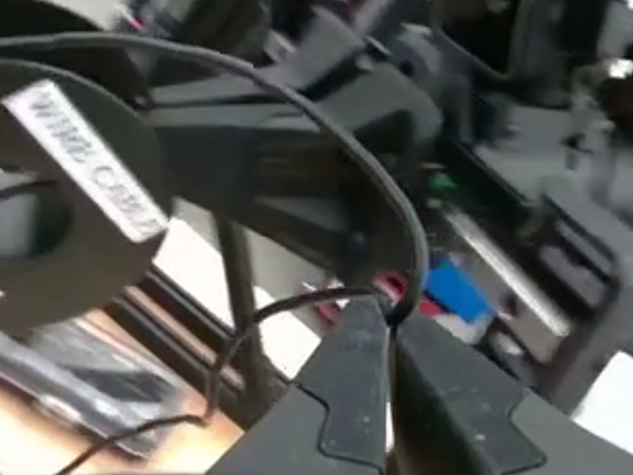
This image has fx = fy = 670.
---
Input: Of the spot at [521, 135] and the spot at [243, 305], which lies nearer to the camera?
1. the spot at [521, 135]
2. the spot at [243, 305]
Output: 1
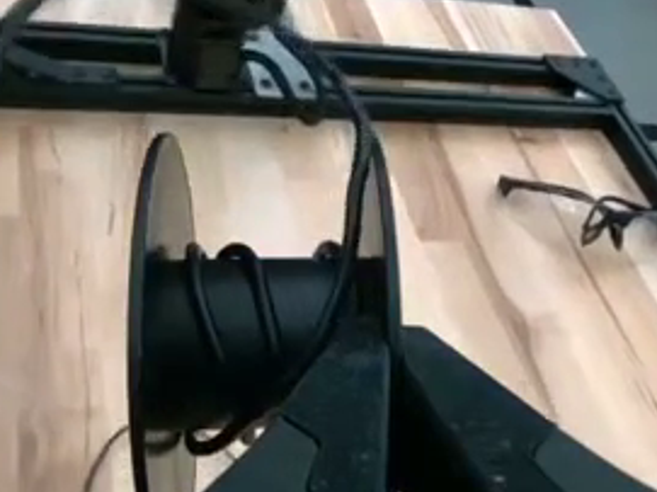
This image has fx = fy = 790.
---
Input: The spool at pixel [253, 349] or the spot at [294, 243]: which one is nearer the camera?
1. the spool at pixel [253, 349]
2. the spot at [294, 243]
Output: 1
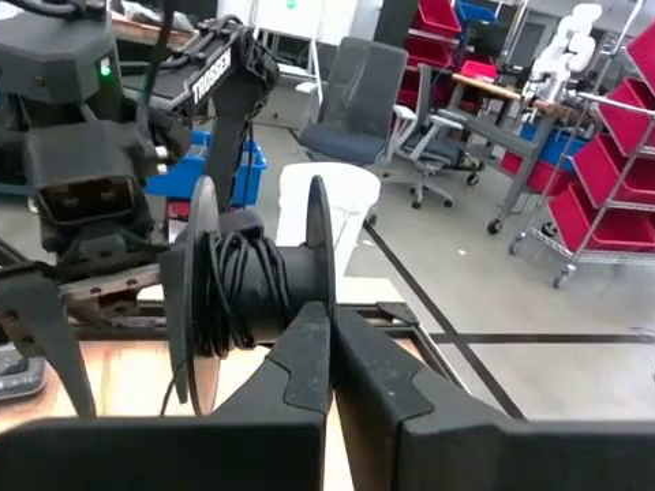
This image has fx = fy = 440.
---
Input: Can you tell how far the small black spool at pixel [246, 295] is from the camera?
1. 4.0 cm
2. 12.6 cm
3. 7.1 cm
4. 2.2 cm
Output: 2
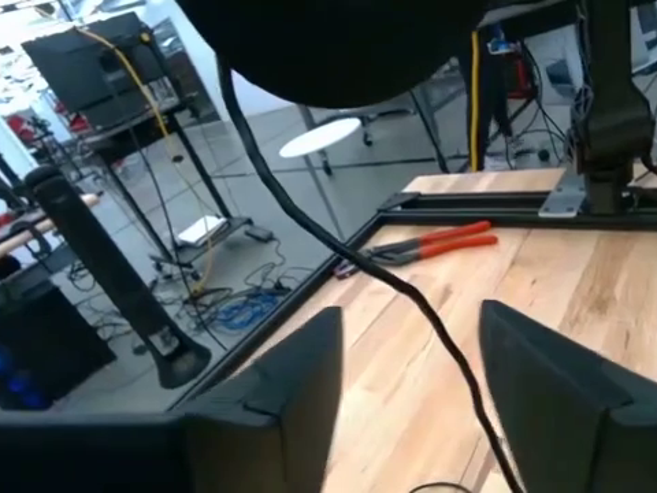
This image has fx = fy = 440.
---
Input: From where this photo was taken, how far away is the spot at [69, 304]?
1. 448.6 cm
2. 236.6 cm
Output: 2
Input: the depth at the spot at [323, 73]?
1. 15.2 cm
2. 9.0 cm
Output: 2
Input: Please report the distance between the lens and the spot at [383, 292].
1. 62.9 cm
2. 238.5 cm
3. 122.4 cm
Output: 1
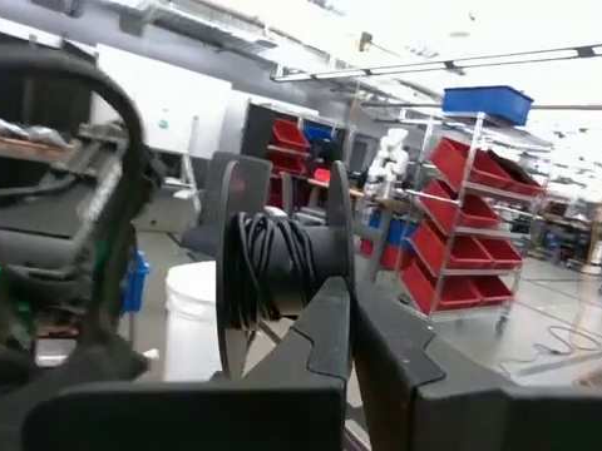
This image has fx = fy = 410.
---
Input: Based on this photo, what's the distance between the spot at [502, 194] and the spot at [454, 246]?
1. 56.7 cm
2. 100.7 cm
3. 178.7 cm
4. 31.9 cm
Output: 1
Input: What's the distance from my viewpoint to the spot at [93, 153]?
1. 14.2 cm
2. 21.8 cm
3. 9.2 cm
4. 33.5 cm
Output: 4
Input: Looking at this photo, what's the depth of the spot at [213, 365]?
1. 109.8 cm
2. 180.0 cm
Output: 2
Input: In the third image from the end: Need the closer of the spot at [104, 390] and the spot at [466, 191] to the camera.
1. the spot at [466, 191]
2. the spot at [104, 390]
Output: 2
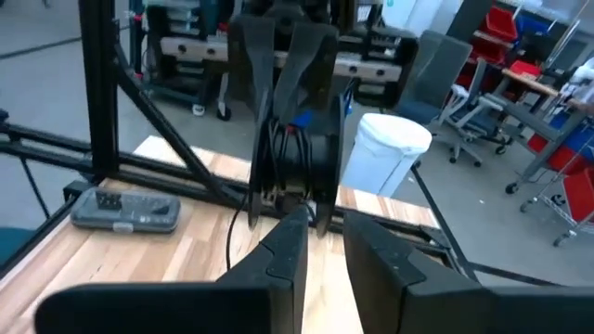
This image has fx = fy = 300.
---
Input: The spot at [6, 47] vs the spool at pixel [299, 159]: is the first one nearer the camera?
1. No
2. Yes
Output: 1
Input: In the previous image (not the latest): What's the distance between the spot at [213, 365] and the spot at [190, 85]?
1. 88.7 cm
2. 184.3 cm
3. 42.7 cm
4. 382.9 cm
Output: 4
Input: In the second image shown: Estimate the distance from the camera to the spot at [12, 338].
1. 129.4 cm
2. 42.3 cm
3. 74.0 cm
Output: 2
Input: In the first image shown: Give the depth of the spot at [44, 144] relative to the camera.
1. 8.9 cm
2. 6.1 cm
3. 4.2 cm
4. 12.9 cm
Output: 4
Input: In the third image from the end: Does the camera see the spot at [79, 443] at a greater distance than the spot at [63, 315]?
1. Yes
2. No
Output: 2
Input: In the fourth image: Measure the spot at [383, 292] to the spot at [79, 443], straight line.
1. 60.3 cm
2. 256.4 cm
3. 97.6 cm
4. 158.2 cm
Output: 1
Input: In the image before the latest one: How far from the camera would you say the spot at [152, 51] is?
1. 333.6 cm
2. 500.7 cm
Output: 2
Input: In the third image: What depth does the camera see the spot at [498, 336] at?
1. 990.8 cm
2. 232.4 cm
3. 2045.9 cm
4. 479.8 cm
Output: 2
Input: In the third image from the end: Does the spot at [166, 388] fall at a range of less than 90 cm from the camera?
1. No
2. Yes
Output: 1
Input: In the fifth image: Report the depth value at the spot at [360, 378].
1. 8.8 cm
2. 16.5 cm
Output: 1
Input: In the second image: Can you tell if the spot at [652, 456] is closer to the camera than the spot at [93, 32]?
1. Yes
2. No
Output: 1
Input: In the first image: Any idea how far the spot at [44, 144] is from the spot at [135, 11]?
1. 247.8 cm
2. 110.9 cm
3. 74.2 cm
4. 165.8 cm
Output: 1
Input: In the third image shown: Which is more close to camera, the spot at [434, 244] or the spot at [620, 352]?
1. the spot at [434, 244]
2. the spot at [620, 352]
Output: 2
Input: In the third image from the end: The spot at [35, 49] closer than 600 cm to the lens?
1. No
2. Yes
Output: 2
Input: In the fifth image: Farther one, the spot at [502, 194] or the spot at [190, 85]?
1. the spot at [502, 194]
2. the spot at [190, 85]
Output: 2
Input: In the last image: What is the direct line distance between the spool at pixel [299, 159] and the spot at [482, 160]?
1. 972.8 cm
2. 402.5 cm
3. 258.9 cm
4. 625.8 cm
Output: 2
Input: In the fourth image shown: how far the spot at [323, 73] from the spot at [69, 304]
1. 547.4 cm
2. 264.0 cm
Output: 2
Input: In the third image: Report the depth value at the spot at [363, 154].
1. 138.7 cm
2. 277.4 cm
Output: 2
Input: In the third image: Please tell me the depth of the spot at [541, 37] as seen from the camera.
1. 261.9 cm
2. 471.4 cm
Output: 2
